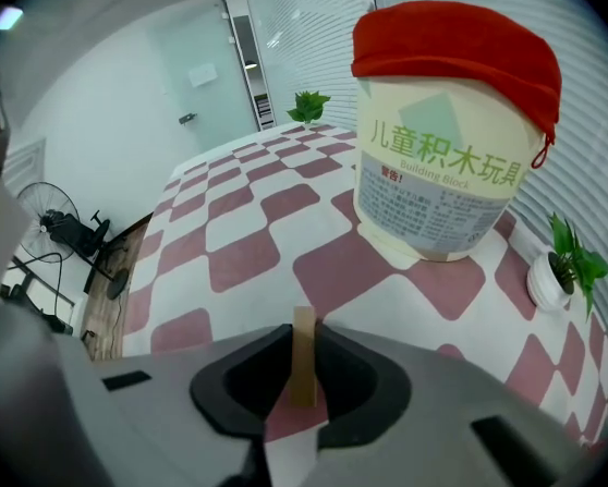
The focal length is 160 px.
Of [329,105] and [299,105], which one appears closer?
[299,105]

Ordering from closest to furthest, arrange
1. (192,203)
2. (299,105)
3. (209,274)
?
(209,274) → (192,203) → (299,105)

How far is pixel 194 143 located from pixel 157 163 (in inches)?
24.20

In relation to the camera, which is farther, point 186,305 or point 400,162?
point 186,305

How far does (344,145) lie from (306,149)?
9.9 cm

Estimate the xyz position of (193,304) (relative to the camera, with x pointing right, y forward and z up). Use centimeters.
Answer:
(-12.2, 15.4, -6.7)

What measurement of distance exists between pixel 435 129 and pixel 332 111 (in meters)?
0.761

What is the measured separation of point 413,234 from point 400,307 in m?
0.067

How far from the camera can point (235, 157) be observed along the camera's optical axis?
447mm

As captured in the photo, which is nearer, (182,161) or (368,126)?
(368,126)

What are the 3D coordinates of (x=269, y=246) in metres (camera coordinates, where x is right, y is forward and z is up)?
(-0.041, 0.193, -0.004)

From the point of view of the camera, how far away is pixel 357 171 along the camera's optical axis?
17.0 cm

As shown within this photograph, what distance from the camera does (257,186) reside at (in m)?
0.295

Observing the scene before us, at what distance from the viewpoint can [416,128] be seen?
0.081 m

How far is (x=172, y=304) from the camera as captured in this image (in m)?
0.156

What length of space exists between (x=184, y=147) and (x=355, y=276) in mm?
2665

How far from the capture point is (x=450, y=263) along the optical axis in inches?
5.59

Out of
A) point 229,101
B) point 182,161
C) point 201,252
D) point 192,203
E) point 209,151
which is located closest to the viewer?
point 201,252

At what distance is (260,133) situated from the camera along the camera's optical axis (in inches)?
24.48

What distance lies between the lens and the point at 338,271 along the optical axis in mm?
159

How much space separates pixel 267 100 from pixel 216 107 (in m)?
0.702

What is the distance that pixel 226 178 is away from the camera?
1.158 ft

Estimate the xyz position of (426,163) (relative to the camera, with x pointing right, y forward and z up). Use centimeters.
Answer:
(8.4, 9.2, 5.5)
